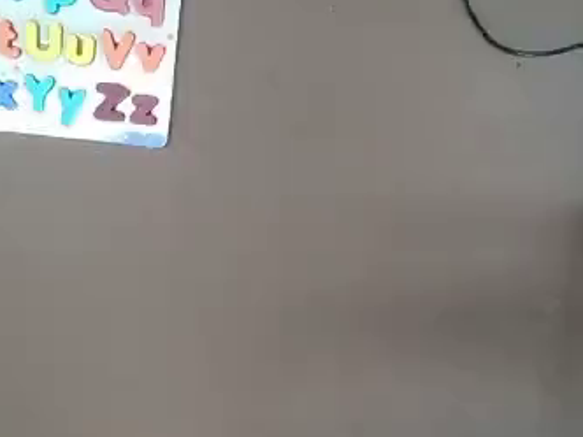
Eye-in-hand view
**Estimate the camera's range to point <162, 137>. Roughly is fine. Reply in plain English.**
Seen from the camera, point <162, 137> lies at a depth of 60 cm.

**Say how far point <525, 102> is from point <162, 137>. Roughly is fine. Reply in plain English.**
The segment joining point <525, 102> and point <162, 137> has a length of 33 cm.

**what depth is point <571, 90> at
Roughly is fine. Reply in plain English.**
The depth of point <571, 90> is 63 cm.

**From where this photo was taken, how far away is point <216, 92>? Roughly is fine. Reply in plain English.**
From where the picture was taken, point <216, 92> is about 61 cm away.

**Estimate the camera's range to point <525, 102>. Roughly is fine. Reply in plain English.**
By my estimate, point <525, 102> is 63 cm from the camera.

